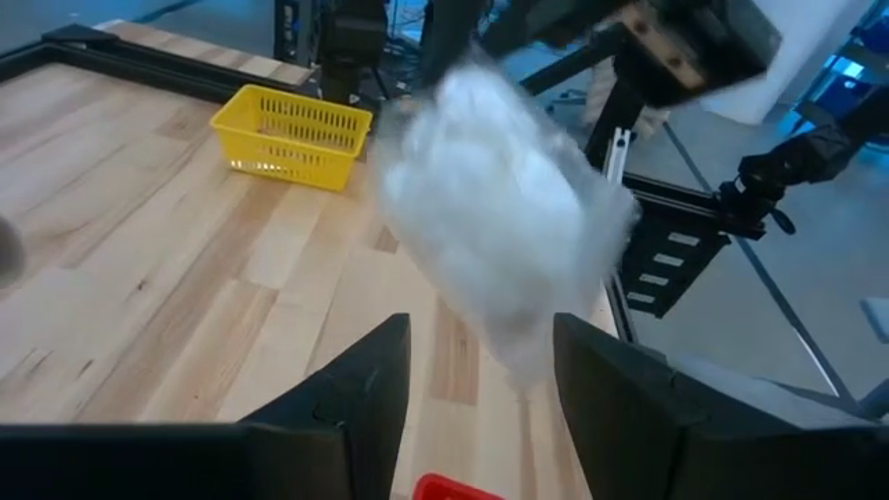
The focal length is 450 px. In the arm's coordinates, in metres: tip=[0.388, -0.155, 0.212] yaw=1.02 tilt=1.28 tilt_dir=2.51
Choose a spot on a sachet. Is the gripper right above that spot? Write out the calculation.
Sachet: at (486, 209)
Spot straight below the gripper: below the picture
Offset right in the picture ≈ -0.003 m
Offset up in the picture ≈ 0.031 m
Picture right, in the arm's axes = (cos(yaw), sin(yaw)) = (cos(1.02), sin(1.02)) = (0.523, 0.852)
Picture up, in the arm's axes = (-sin(yaw), cos(yaw)) = (-0.852, 0.523)
Move = offset right × picture right + offset up × picture up = -0.003 × (0.523, 0.852) + 0.031 × (-0.852, 0.523) = (-0.028, 0.014) m
Target = tip + move = (0.388, -0.155) + (-0.028, 0.014) = (0.360, -0.141) m
Length of the move = √((-0.028)² + 0.014²) = 0.031 m
Lined up (within 0.02 m)? 0.031 ≥ 0.02, so no
